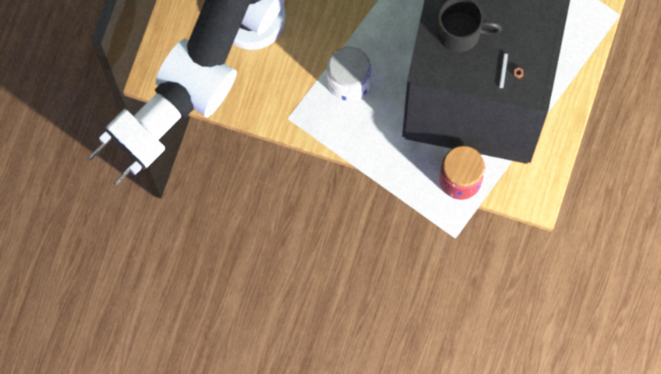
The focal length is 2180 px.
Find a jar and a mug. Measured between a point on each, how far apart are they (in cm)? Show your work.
Jar: pixel (462, 173), depth ≈ 417.7 cm
Mug: pixel (462, 25), depth ≈ 394.3 cm
Gap in the image plane ≈ 26.7 cm
Depth gap = 417.7 - 394.3 = 23.4 cm
Straight-line distance = sqrt(gap in the image plane^2 + depth gap^2) = sqrt(26.7^2 + 23.4^2) = 35.5 cm
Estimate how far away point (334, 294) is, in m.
5.20
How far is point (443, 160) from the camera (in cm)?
420.3
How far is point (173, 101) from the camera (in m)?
3.99
